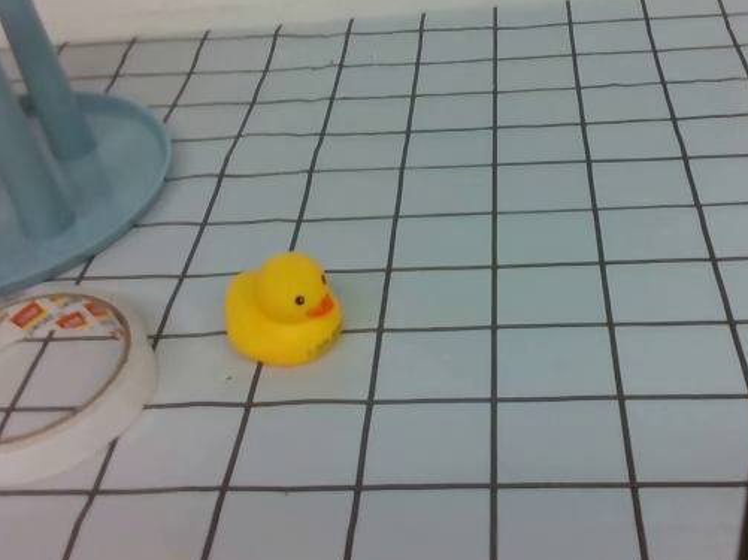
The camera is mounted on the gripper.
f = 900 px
How wide does the hand have to open to take the duck?
(A) 69 mm (B) 43 mm
Answer: (B) 43 mm
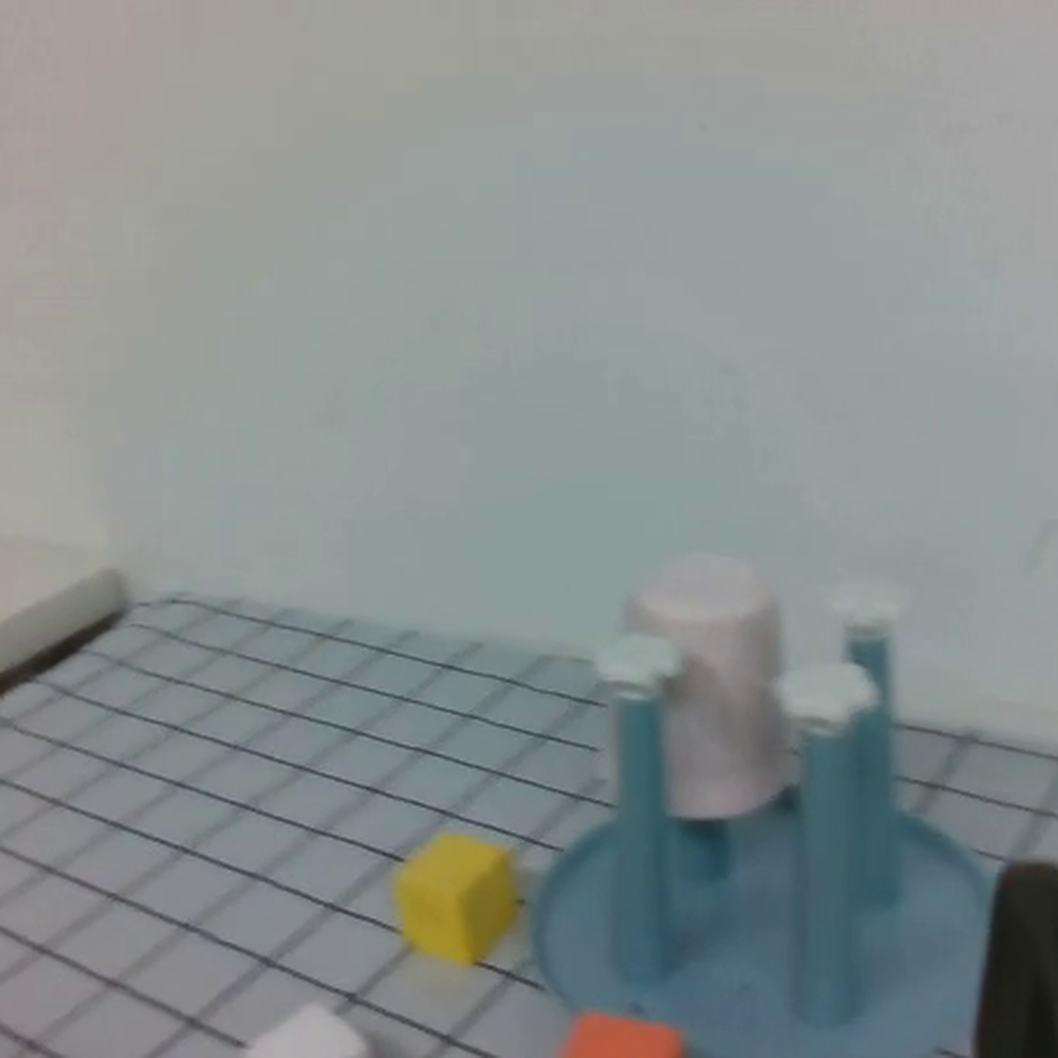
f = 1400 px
How wide does the hand have to open to take the yellow block?
(A) 44 mm (B) 94 mm (C) 64 mm
Answer: (A) 44 mm
